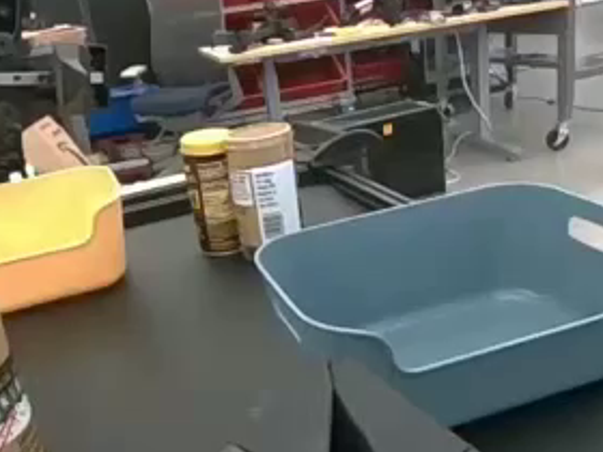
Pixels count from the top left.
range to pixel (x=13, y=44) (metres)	0.56
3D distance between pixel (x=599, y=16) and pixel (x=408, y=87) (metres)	1.54
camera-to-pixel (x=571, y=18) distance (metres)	3.68
